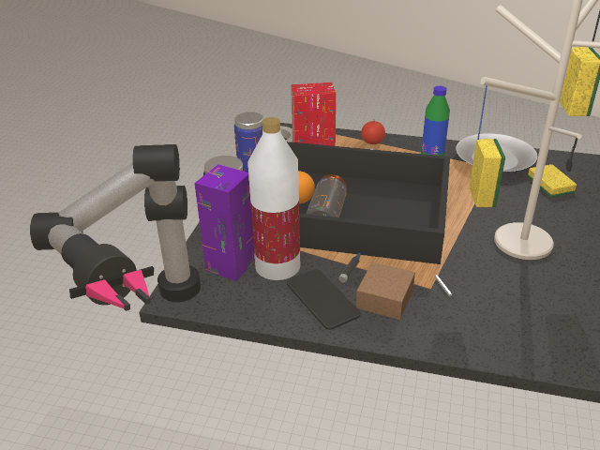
Prompt: Need the closer of the box located at (385, 290) and the jar located at (247, 135) to the camera.
Response: box

Prompt: is point (402, 158) nearer to camera compared to the sponge located at (487, 172)
Response: no

Prompt: Check whether the distance from the camera to point (422, 228) is below 6.2 feet.
Response: yes

Prompt: What's the 3D distance the box located at (385, 290) to the sponge located at (487, 172)? (in feet) Number only.
Response: 0.9

Prompt: depth check: point (212, 198) beyond point (108, 349)?
Response: no

